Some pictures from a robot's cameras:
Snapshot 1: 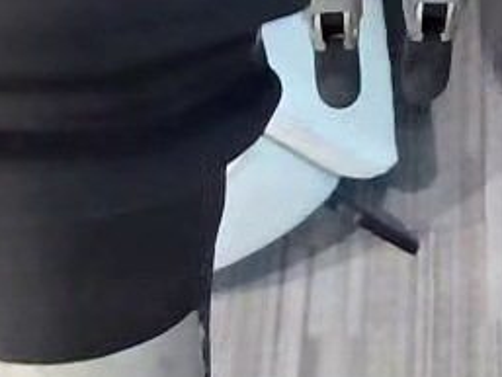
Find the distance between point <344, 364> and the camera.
It's roughly 73.2 centimeters from the lens.
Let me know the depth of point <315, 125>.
Around 62.2 centimeters.
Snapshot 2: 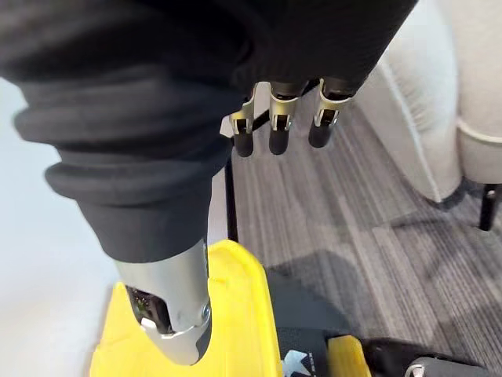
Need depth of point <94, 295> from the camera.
The depth is 43.4 centimeters.
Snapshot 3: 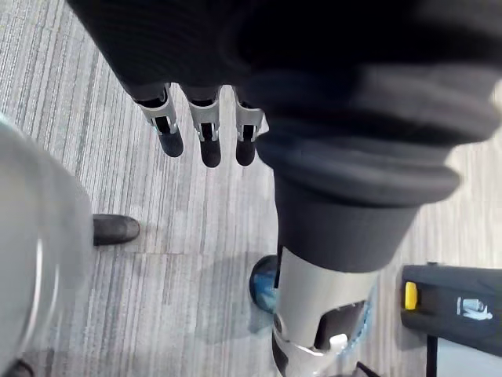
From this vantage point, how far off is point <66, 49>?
Approximately 50.6 centimeters.
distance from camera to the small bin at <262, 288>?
Looks like 65.5 centimeters.
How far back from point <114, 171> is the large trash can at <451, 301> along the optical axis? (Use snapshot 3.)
Looks like 55.1 centimeters.
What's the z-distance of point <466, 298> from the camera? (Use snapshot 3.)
104.4 centimeters or so.
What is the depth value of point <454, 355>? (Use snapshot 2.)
About 40.3 centimeters.
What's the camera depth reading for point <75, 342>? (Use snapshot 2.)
38.3 centimeters from the camera.
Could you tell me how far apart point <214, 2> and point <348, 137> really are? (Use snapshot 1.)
Roughly 62.9 centimeters in a straight line.
